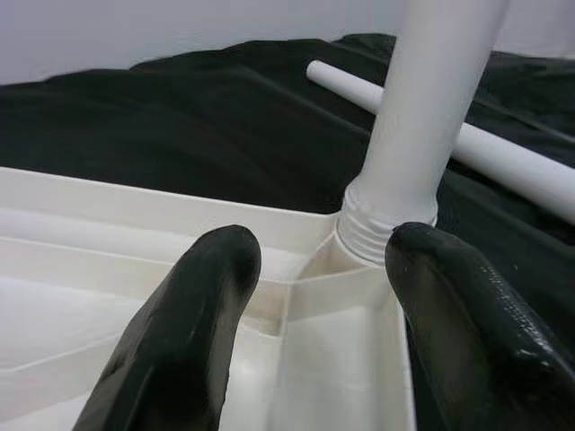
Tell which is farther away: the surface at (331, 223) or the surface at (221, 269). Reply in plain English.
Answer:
That's the surface at (331, 223).
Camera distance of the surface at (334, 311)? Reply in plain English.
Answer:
Depth: 195 mm.
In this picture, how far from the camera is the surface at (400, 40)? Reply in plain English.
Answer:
Roughly 153 mm from the viewpoint.
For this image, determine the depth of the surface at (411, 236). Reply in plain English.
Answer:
Its depth is about 91 mm.
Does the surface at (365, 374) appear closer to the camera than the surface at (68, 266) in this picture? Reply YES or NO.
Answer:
YES
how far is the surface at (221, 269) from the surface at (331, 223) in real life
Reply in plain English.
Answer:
Close to 148 mm.
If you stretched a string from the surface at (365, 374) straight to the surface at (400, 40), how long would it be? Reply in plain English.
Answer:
Around 151 mm.
